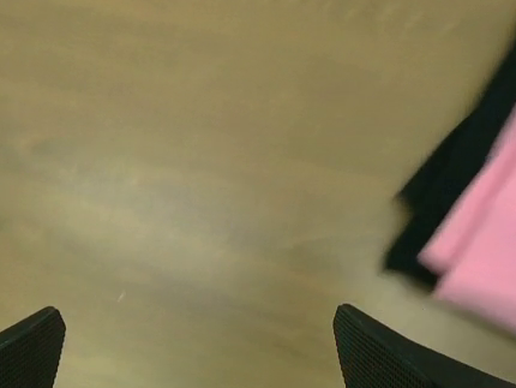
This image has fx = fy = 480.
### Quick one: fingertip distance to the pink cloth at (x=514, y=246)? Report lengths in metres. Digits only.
0.231

